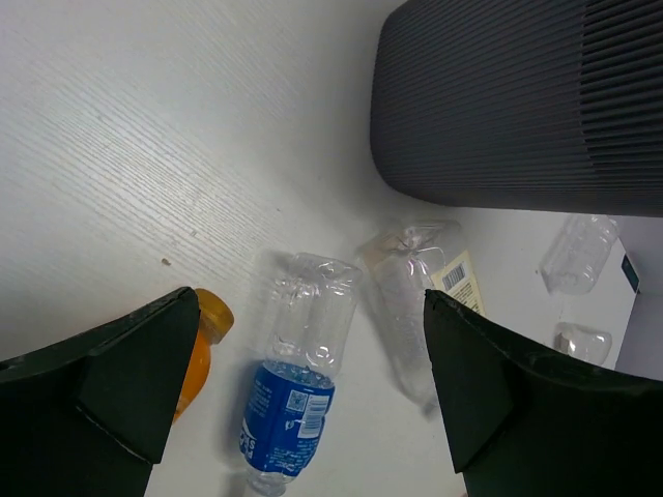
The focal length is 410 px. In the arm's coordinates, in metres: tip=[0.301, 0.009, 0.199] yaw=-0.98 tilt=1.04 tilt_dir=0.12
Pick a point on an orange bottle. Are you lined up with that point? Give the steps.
Orange bottle: at (218, 320)
Going straight down, the gripper lands at: (163, 274)
Gap right in the picture ≈ 0.026 m
Gap up in the picture ≈ -0.031 m
Picture right, in the arm's axes = (cos(yaw), sin(yaw)) = (cos(-0.98), sin(-0.98)) = (0.557, -0.830)
Picture up, in the arm's axes = (-sin(yaw), cos(yaw)) = (0.830, 0.557)
Move = gap right · picture right + gap up · picture up = 0.026 · (0.557, -0.830) + (-0.031) · (0.830, 0.557) = (-0.011, -0.039) m
Target = tip + move = (0.301, 0.009) + (-0.011, -0.039) = (0.290, -0.030) m
Distance to move = √((-0.011)² + (-0.039)²) = 0.041 m
Lined up (within 0.02 m)? 0.041 ≥ 0.02, so no
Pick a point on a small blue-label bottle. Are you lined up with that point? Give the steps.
Small blue-label bottle: at (291, 398)
Going straight down, the gripper lands at: (163, 274)
Gap right in the picture ≈ 0.075 m
Gap up in the picture ≈ -0.090 m
Picture right, in the arm's axes = (cos(yaw), sin(yaw)) = (cos(-0.98), sin(-0.98)) = (0.557, -0.830)
Picture up, in the arm's axes = (-sin(yaw), cos(yaw)) = (0.830, 0.557)
Move = gap right · picture right + gap up · picture up = 0.075 · (0.557, -0.830) + (-0.090) · (0.830, 0.557) = (-0.033, -0.112) m
Target = tip + move = (0.301, 0.009) + (-0.033, -0.112) = (0.268, -0.103) m
Distance to move = √((-0.033)² + (-0.112)²) = 0.117 m
Lined up (within 0.02 m)? 0.117 ≥ 0.02, so no
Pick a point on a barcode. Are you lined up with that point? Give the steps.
Barcode: at (316, 408)
Going straight down, the gripper lands at: (163, 274)
Gap right in the picture ≈ 0.093 m
Gap up in the picture ≈ -0.101 m
Picture right, in the arm's axes = (cos(yaw), sin(yaw)) = (cos(-0.98), sin(-0.98)) = (0.557, -0.830)
Picture up, in the arm's axes = (-sin(yaw), cos(yaw)) = (0.830, 0.557)
Move = gap right · picture right + gap up · picture up = 0.093 · (0.557, -0.830) + (-0.101) · (0.830, 0.557) = (-0.032, -0.133) m
Target = tip + move = (0.301, 0.009) + (-0.032, -0.133) = (0.269, -0.124) m
Distance to move = √((-0.032)² + (-0.133)²) = 0.137 m
Lined up (within 0.02 m)? 0.137 ≥ 0.02, so no
